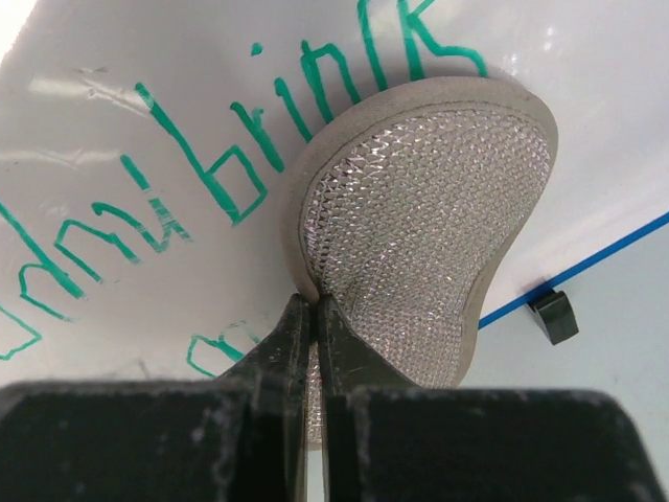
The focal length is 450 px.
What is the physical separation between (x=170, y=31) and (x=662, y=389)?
0.817 feet

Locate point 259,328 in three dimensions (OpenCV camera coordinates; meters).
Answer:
(-0.030, 0.031, 0.176)

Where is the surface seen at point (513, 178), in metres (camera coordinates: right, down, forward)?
(0.052, -0.021, 0.132)

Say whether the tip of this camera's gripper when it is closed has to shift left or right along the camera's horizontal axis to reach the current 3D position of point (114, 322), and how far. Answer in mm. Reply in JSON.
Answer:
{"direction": "left", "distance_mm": 73}

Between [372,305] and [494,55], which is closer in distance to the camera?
[494,55]

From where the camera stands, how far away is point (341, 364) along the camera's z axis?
89 millimetres

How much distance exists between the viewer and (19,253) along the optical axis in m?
0.130

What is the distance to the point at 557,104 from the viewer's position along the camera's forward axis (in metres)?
0.142

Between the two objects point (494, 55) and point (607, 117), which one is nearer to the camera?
point (494, 55)

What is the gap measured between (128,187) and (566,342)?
20.6 cm

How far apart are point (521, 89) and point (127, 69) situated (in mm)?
102

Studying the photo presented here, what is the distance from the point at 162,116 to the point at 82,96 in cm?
2.0

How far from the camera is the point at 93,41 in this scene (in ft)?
0.341

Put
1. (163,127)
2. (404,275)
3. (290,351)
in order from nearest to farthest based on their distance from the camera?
(290,351), (163,127), (404,275)

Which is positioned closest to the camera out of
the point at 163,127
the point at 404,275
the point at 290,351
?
the point at 290,351

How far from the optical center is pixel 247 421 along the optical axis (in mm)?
39

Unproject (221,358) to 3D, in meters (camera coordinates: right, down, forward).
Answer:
(-0.047, 0.044, 0.183)

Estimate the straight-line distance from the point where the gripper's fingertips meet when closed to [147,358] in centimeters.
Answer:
7.4

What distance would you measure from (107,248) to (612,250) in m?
0.199

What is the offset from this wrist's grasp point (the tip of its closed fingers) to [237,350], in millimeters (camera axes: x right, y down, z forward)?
(-33, 23, 35)

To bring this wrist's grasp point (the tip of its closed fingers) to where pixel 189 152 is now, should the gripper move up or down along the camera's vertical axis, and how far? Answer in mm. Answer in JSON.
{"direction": "up", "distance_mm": 45}

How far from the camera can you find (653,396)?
0.214 metres

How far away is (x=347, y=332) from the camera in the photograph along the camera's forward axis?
10.9 cm

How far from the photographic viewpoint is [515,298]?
211mm

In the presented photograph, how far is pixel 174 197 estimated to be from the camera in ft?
0.430

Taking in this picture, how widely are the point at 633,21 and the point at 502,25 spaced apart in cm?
3.8

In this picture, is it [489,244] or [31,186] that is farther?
[489,244]
